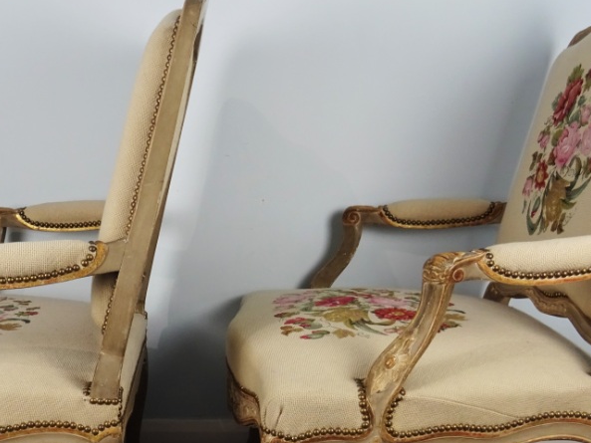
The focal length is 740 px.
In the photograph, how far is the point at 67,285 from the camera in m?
1.79

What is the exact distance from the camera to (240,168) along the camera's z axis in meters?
1.79

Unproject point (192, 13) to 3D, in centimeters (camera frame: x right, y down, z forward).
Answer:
(-16, -31, 111)

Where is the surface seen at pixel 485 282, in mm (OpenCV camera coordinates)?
(484, 161, 1971)

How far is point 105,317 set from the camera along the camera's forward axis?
3.75 feet

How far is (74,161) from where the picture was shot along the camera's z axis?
68.3 inches

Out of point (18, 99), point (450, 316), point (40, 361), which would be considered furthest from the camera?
point (18, 99)

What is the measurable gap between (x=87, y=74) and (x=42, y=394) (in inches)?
34.5

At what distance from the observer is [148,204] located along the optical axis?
43.9 inches

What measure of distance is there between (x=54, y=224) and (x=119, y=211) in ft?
1.68

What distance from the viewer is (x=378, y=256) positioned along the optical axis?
1.89m

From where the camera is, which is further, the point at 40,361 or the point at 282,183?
the point at 282,183

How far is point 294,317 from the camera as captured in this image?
141 cm

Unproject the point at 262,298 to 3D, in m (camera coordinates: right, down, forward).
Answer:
(-0.07, 0.17, 1.60)

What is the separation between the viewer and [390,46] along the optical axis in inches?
71.1

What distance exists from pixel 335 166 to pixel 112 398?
91 cm

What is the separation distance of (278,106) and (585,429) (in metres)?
0.96

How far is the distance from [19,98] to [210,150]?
465 mm

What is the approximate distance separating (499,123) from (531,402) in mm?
844

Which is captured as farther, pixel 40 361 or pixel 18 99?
pixel 18 99

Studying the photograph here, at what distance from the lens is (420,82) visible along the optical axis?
1.83 m

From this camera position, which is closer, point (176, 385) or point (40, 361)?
point (40, 361)

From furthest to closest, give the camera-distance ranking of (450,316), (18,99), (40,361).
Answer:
(18,99) → (450,316) → (40,361)
